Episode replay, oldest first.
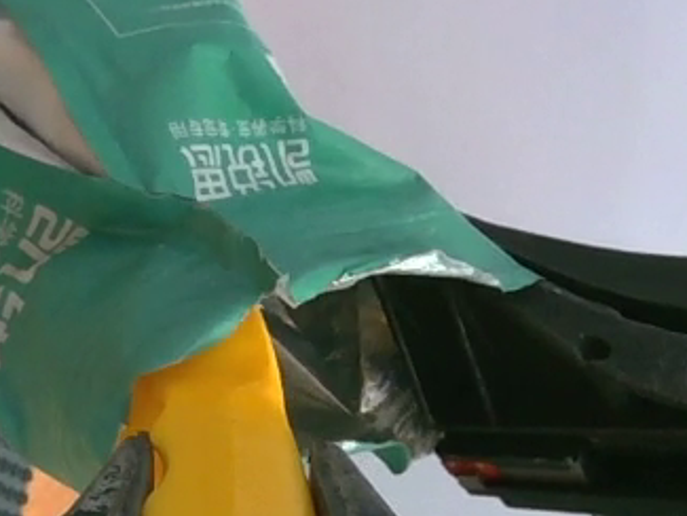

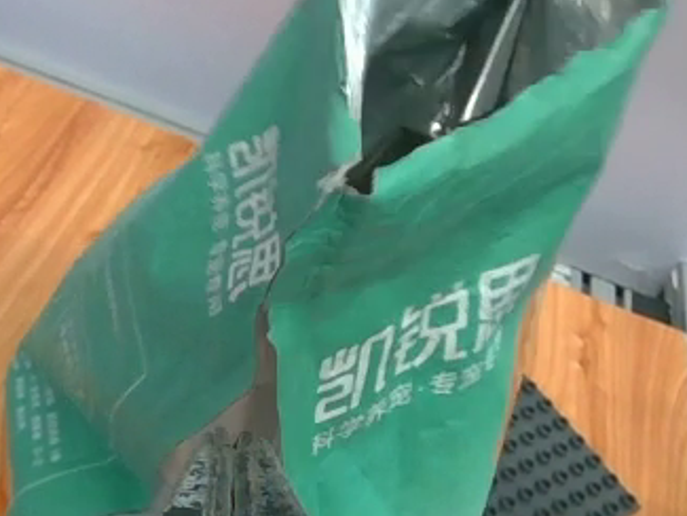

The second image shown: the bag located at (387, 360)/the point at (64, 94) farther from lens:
The point at (64, 94).
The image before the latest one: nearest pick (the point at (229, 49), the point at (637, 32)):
The point at (229, 49).
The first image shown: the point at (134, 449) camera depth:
0.129m.
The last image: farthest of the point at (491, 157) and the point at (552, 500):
The point at (552, 500).
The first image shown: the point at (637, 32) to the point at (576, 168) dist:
0.107m.
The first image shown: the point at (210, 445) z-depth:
0.129m.
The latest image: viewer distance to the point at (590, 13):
0.236m.
